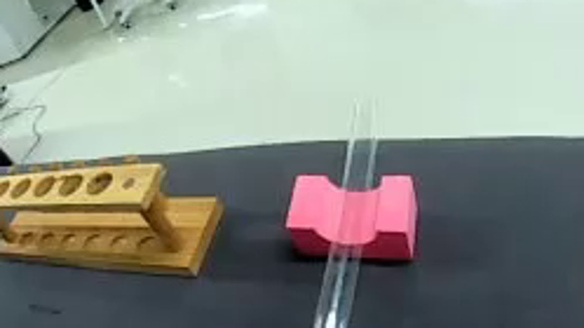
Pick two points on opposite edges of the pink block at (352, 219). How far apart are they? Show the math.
Actual size ≈ 8.3 cm
Endpoints: (287, 219), (416, 219)
Apparent size = 416 - 287 = 129 px
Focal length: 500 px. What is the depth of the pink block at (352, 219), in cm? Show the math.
Distance = focal length · actual size / apparent size = 500 · 8.3 / 129 = 32.2 cm
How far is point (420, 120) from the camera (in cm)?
152.5
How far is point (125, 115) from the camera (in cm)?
221.0
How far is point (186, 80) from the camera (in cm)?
223.0
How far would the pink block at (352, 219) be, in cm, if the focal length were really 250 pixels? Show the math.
Distance = focal length · actual size / apparent size = 250 · 8.3 / 129 = 16.1 cm
